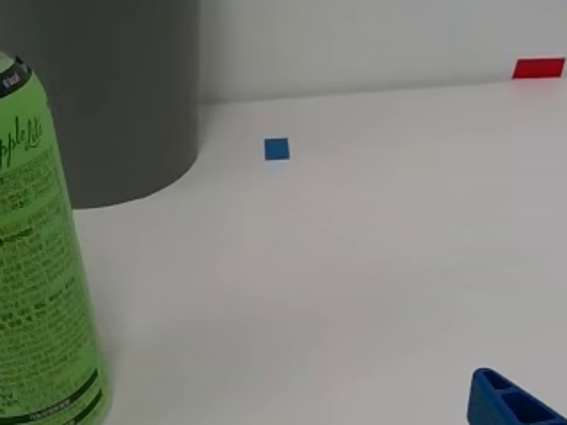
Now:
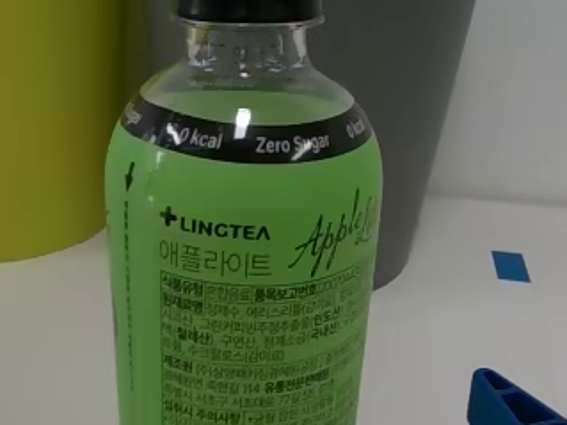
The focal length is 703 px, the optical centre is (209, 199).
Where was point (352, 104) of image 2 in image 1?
[12, 64]
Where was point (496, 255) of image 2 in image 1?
[267, 141]
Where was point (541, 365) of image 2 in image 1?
[285, 217]
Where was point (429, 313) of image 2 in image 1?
[208, 195]
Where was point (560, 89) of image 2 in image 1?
out of view
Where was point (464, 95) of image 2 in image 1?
[235, 13]
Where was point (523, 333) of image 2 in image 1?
[276, 197]
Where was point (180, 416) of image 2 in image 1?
out of view
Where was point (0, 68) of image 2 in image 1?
out of view
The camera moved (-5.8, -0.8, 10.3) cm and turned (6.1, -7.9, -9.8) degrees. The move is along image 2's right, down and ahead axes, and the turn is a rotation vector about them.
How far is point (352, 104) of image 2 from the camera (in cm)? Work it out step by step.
Match in image 1: (12, 64)
Lens distortion: small
Corrected for the turn = (12, 64) rotated by (-6.1, 7.9, 9.8) degrees = (133, 121)
Parallax in x = 133 - 352 = -219 px
Pixels from centre = 133 - 209 = -76 px
Depth = (focal length * move right - pixels from centre * move ahead) / parallax = (703 * (-5.8) - (-76) * 10.3) / (-219) = (-4077.4 - (-782.8)) / (-219) = -3294.6 / (-219) = 15.0 cm
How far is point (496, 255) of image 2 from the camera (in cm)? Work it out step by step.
Match in image 1: (267, 141)
Lens distortion: small
Corrected for the turn = (267, 141) rotated by (-6.1, 7.9, 9.8) degrees = (369, 235)
Parallax in x = 369 - 496 = -127 px
Pixels from centre = 369 - 209 = 160 px
Depth = (focal length * move right - pixels from centre * move ahead) / parallax = (703 * (-5.8) - 160 * 10.3) / (-127) = (-4077.4 - 1648) / (-127) = -5725.4 / (-127) = 45.1 cm
